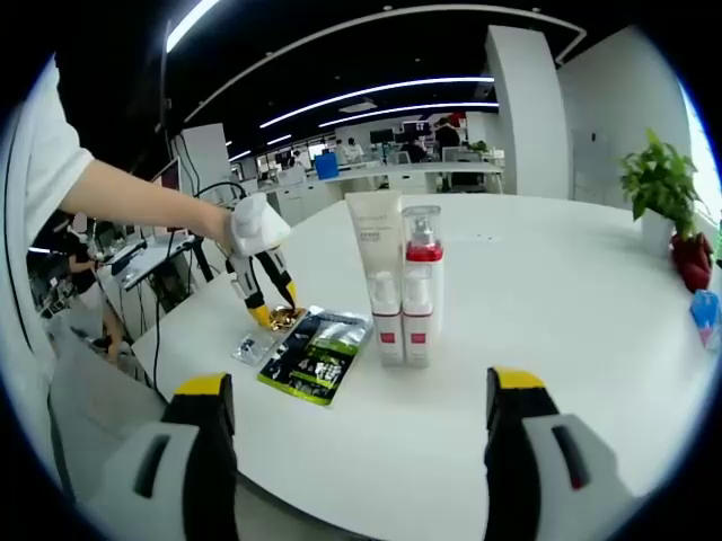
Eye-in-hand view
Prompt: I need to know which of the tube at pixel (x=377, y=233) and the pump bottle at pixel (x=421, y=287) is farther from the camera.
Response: It would be the tube.

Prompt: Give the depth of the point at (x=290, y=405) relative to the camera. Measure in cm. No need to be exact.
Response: Roughly 23cm.

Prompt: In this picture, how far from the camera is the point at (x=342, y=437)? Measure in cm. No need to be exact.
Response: Somewhere near 18cm.

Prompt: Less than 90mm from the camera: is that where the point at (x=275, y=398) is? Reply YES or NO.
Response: NO

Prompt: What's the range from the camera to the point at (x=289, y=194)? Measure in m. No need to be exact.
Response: Maybe 2.84m.

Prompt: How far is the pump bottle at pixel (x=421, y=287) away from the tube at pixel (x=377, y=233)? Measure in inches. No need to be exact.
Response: 3in

